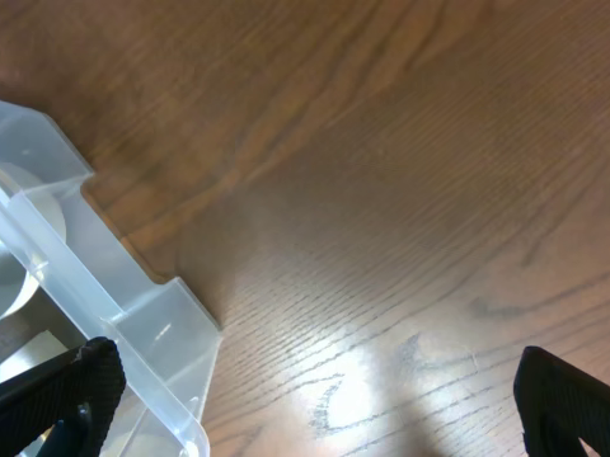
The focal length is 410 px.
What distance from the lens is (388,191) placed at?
0.317 metres

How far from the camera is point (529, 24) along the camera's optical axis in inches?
11.37

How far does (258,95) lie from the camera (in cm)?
30.6

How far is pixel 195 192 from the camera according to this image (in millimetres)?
323

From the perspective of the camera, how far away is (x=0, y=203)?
19.1 cm

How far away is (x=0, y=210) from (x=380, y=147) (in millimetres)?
237

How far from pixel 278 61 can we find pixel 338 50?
0.044 m

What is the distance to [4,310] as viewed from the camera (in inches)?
11.38

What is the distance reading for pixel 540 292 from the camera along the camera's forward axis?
32.8 centimetres

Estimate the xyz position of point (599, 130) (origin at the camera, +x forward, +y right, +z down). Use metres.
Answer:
(0.301, 0.220, -0.074)

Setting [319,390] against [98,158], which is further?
[319,390]

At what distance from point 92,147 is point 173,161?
0.209ft

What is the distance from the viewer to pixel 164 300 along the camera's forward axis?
316 mm

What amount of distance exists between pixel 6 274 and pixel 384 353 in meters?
0.304

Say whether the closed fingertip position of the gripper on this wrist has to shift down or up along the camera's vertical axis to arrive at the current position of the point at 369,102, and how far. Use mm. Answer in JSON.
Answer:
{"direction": "up", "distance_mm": 128}

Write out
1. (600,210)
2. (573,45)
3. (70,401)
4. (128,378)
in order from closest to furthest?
(70,401), (128,378), (573,45), (600,210)

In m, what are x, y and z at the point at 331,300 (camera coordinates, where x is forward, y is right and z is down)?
(0.336, 0.021, 0.059)

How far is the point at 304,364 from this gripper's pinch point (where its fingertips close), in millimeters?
267

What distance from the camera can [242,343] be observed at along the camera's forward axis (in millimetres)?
347

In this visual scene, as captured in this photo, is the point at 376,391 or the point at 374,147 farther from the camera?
the point at 376,391

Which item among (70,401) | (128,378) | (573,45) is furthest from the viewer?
(573,45)

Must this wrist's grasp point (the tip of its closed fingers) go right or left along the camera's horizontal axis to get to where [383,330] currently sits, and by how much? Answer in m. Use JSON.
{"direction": "right", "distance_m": 0.063}

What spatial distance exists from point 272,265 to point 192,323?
0.076 m

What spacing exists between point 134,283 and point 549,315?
0.341m

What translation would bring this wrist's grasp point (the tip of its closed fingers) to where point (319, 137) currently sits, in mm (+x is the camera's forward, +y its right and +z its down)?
(216, 10, -103)

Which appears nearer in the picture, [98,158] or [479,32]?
[479,32]

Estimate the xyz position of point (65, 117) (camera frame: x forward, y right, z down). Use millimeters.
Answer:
(315, -182, -85)
